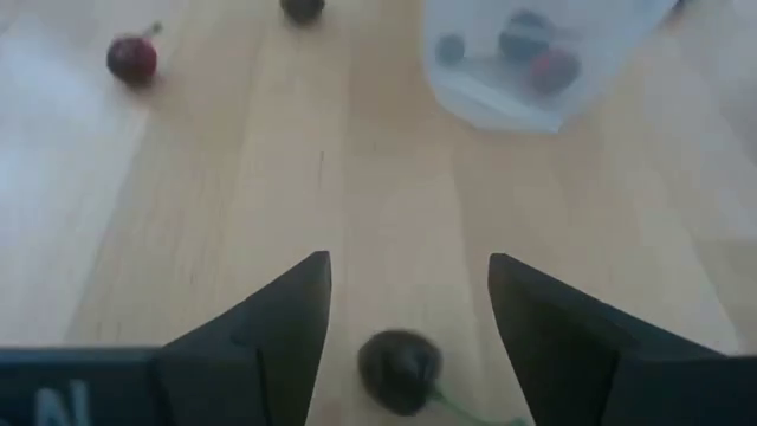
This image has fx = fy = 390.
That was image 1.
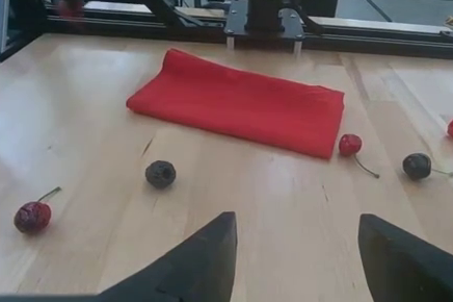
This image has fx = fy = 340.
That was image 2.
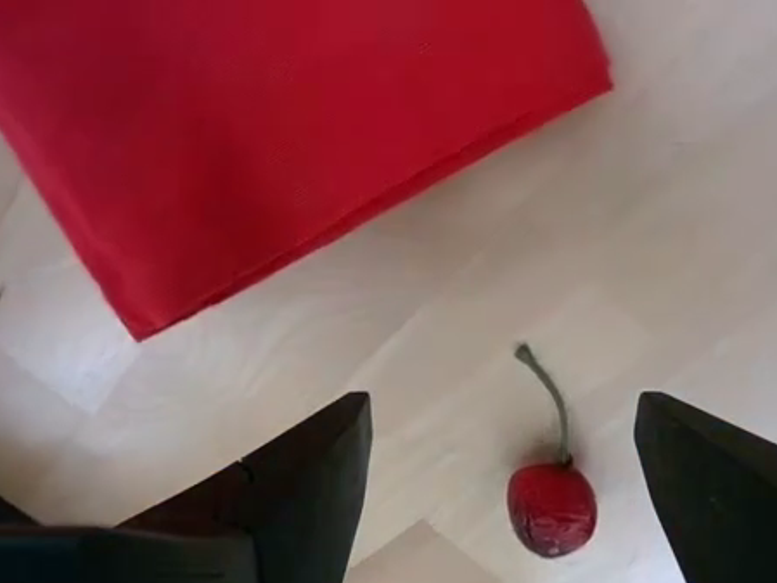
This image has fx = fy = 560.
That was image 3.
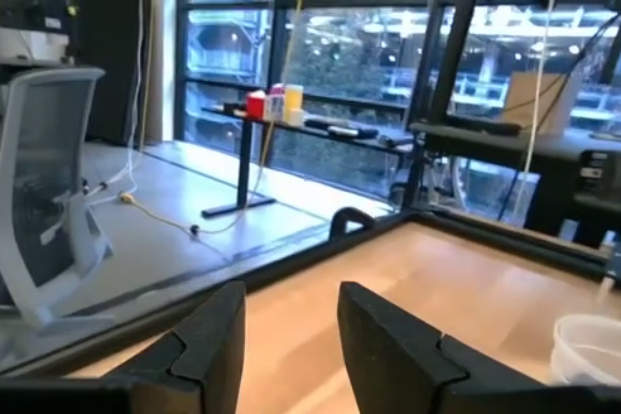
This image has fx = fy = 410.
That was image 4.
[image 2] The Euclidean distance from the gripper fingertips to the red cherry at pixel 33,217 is 22 cm.
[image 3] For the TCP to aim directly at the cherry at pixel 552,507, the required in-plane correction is 2 cm right and 3 cm down.
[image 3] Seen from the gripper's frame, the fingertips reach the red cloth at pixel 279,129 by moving 4 cm left, 5 cm up and 1 cm forward.
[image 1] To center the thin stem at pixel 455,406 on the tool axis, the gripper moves 1 cm right and 5 cm down.
